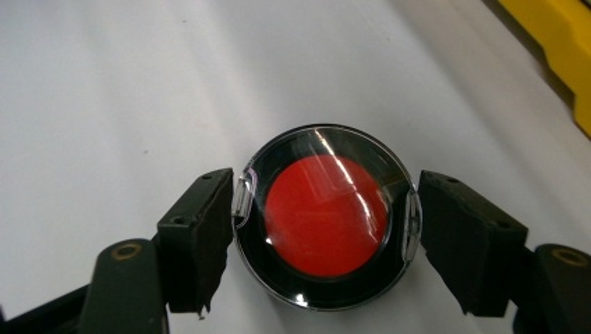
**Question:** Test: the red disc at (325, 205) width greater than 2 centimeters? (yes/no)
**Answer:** Yes.

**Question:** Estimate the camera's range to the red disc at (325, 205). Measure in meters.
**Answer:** 0.089 meters.

